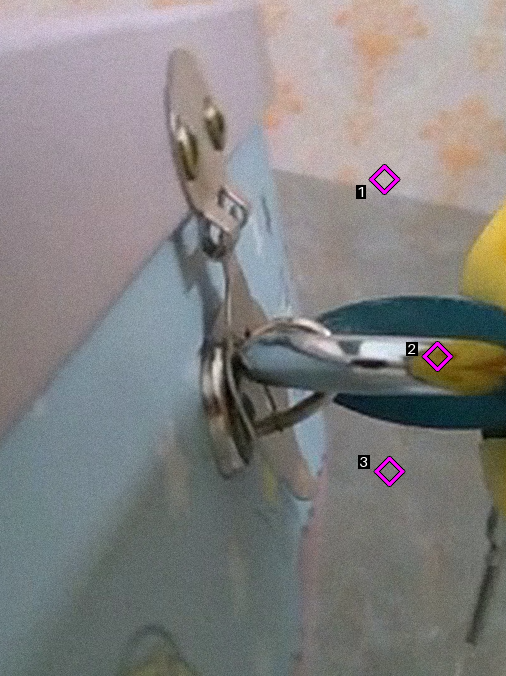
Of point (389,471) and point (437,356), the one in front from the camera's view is point (437,356).
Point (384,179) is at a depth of 0.701 metres.
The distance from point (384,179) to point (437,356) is 0.634 metres.
